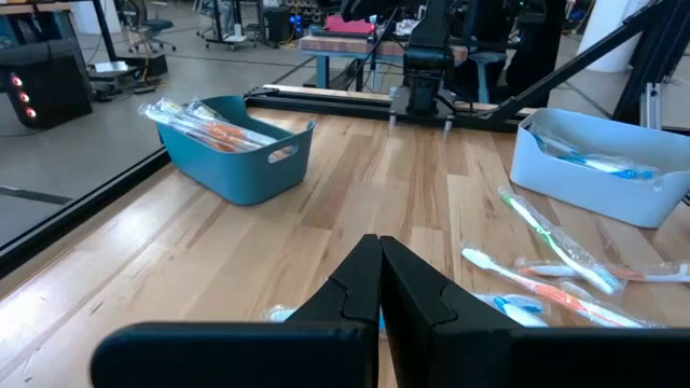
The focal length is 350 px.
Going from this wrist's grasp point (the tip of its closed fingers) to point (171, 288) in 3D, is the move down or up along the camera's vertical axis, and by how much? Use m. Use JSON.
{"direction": "down", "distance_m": 0.064}

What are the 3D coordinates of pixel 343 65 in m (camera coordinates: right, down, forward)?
(-0.024, -0.858, 2.272)

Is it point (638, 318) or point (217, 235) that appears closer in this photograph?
point (638, 318)

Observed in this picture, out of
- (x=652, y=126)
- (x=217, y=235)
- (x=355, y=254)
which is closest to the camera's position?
(x=355, y=254)

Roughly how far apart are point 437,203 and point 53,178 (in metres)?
2.584

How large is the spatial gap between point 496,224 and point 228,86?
3.793 meters

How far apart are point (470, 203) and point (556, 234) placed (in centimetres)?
10.5

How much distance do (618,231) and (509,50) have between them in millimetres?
1460

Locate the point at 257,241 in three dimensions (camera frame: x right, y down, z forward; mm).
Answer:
(-96, 48, 371)

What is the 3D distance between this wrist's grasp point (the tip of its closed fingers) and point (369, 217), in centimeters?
30.8

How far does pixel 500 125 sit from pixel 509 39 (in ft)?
4.017

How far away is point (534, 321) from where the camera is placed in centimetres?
27.6

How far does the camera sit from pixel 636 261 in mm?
362

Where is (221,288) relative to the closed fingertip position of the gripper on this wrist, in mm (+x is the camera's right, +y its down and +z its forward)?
(-124, 64, 205)

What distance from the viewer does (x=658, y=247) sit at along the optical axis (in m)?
0.384

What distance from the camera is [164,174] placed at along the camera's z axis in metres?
0.490

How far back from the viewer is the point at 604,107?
3.370 metres

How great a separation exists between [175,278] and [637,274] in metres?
0.448

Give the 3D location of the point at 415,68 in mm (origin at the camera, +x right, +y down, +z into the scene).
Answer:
(129, -241, 654)

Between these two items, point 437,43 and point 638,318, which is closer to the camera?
point 638,318

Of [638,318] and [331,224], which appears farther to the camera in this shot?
[331,224]

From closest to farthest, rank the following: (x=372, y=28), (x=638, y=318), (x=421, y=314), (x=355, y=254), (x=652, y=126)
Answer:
(x=421, y=314)
(x=355, y=254)
(x=638, y=318)
(x=652, y=126)
(x=372, y=28)

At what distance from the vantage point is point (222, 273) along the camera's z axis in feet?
1.085

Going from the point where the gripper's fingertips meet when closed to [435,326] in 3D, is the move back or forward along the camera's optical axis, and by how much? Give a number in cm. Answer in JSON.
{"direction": "back", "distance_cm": 5.2}

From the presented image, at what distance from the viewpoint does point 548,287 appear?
0.308 metres

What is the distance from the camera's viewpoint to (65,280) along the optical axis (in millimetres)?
316

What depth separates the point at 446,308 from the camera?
63mm
